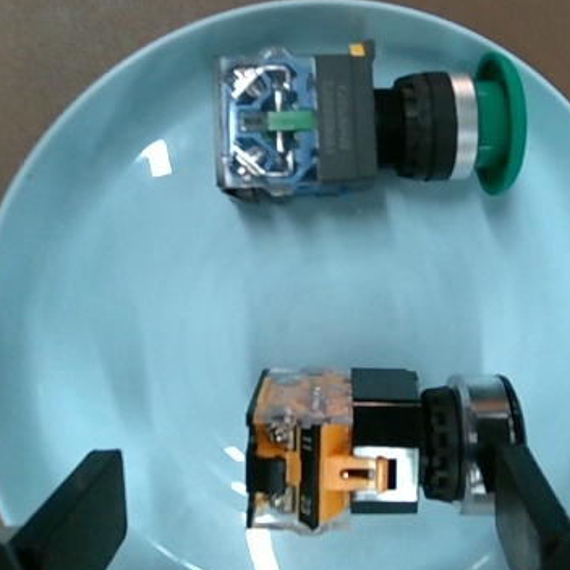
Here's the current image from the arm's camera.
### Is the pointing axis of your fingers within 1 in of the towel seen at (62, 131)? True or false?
Not in the image.

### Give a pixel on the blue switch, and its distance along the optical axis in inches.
(332, 127), 6 in

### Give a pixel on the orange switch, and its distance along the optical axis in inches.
(348, 467), 6 in

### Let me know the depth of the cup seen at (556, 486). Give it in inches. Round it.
Not visible.

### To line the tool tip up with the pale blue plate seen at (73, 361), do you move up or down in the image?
Up.

